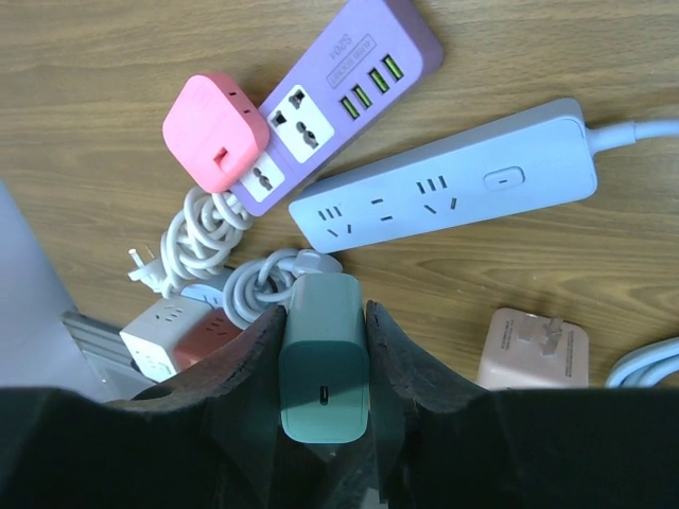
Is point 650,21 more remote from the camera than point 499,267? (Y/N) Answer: N
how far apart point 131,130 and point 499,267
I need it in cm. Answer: 31.2 centimeters
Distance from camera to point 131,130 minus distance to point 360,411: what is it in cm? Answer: 21.6 centimeters
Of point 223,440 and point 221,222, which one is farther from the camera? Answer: point 221,222
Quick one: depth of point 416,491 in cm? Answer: 6.6 centimeters
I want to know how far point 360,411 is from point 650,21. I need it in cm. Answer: 19.6 centimeters
